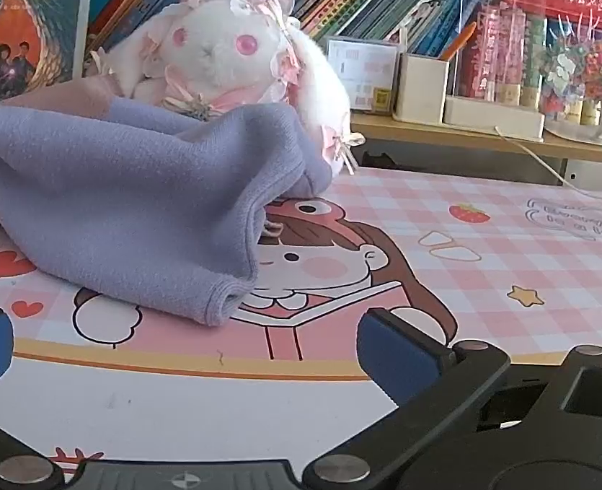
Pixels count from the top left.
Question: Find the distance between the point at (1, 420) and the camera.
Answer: 18cm

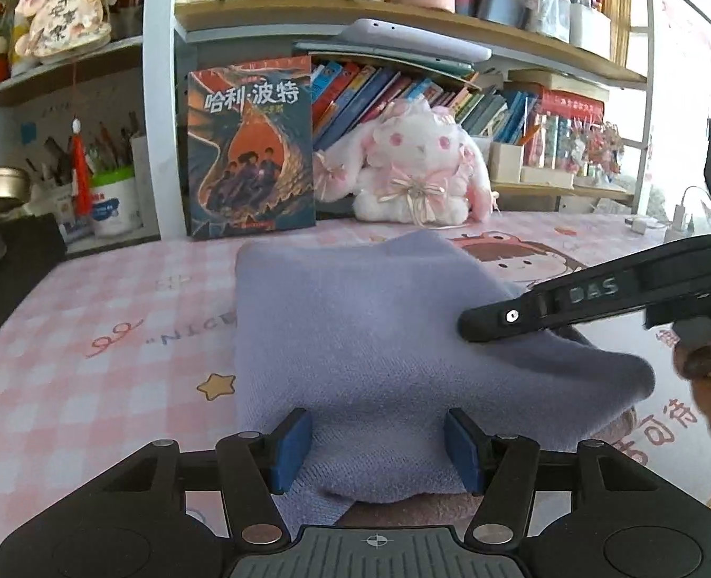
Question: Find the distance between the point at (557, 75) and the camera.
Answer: 64cm

